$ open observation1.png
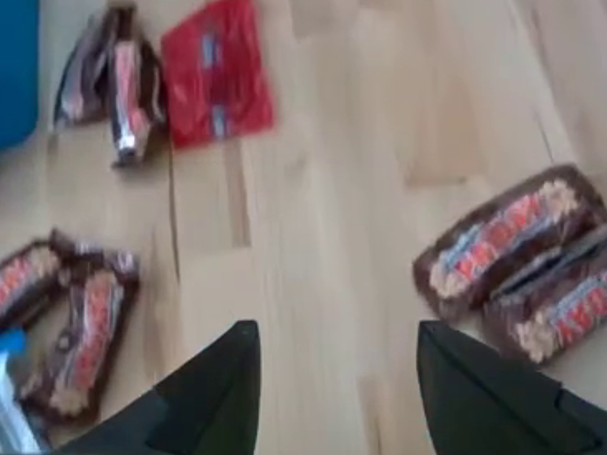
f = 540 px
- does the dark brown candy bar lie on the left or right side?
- Right
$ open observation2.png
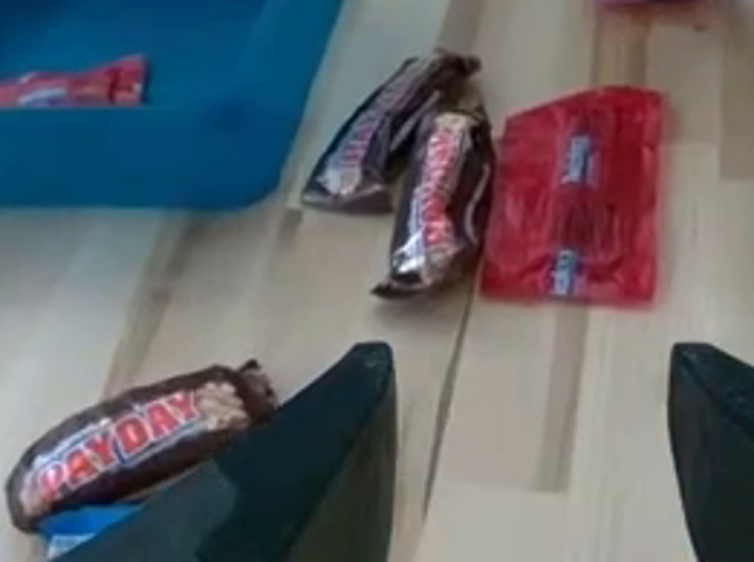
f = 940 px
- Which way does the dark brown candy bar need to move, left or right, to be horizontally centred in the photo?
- Right
